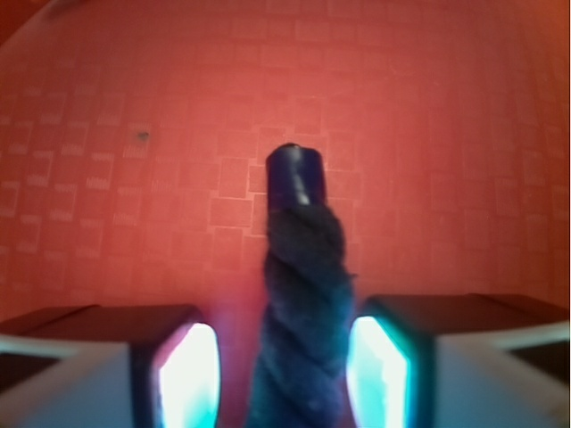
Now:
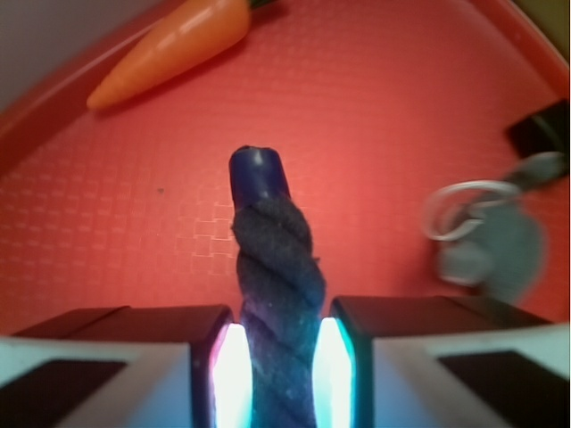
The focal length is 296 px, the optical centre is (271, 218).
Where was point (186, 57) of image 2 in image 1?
out of view
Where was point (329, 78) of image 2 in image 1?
out of view
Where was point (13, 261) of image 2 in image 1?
out of view
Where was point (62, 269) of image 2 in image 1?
out of view
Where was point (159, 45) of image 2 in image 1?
out of view
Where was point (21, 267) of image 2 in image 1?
out of view
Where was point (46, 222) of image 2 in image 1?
out of view
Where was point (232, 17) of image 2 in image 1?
out of view
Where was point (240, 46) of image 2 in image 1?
out of view
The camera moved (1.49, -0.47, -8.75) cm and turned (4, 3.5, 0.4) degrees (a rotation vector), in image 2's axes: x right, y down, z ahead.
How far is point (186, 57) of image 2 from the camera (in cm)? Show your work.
In image 1: out of view, so can't triangulate
Estimated depth ~ 15.7 cm
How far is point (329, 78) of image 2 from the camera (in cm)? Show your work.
In image 1: out of view, so can't triangulate
Estimated depth ~ 17.5 cm
